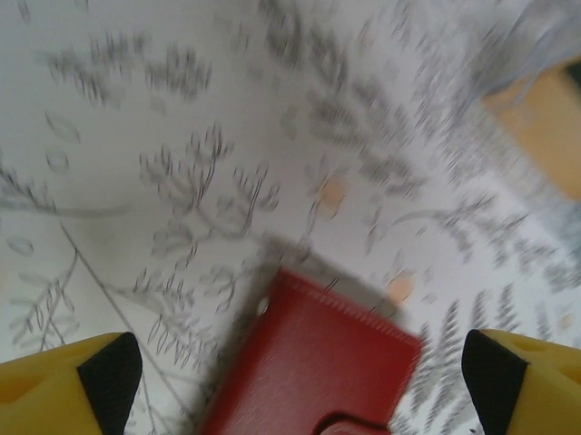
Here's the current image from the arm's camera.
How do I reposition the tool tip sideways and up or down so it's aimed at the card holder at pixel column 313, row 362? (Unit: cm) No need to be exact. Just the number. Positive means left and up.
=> [-1, -4]
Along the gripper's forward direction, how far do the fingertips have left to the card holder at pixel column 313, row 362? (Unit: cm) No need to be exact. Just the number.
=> 3
